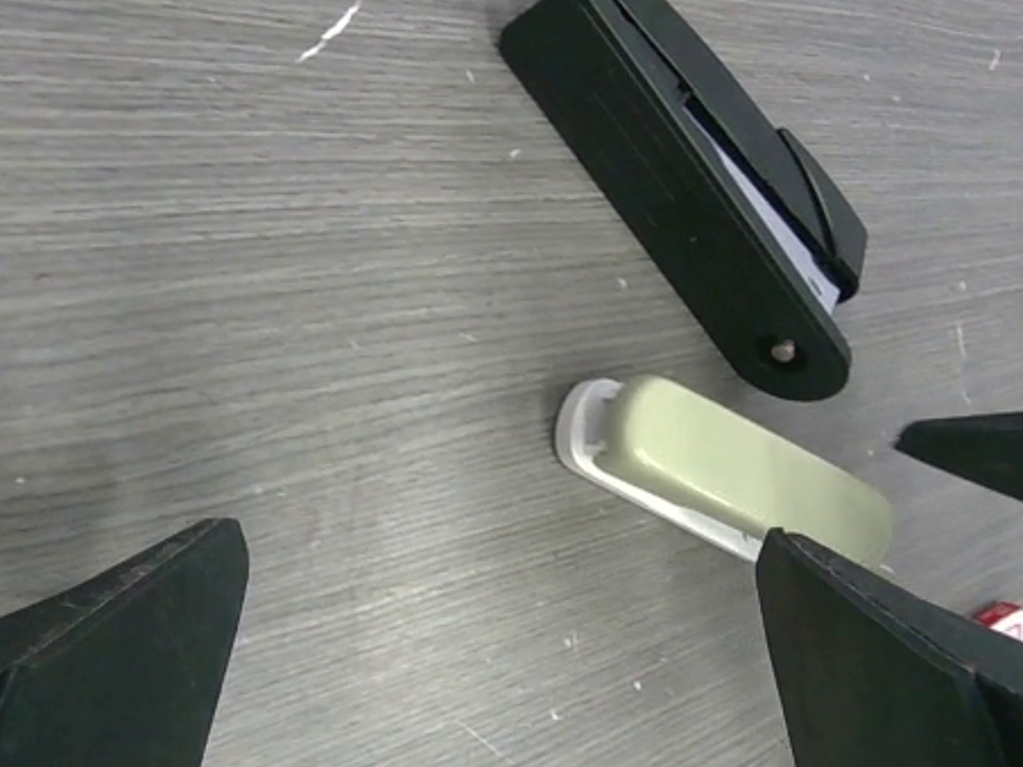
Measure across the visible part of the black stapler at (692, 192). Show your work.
Physical size ≈ 5.9 cm
Edges: (636, 234), (779, 129)
Size in pixels = sqrt((779 - 636)^2 + (234 - 129)^2) = 177 px
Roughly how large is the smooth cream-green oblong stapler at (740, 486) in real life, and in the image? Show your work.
Physical size ≈ 10.9 cm
Edges: (569, 398), (879, 558)
Size in pixels = sqrt((879 - 569)^2 + (558 - 398)^2) = 349 px
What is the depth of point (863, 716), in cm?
10.6
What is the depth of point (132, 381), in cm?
20.1
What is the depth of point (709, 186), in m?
0.256
